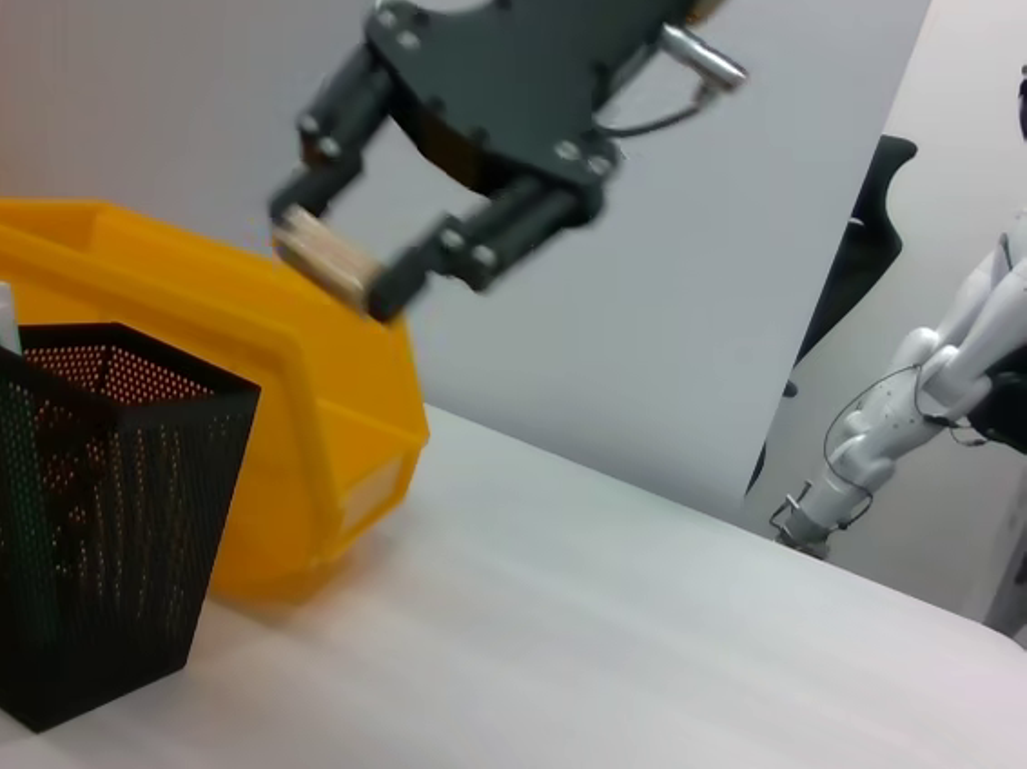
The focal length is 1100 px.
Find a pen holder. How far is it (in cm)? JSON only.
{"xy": [89, 452], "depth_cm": 33.5}
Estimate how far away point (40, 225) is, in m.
0.56
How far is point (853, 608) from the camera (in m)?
0.71
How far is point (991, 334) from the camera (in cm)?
184.8
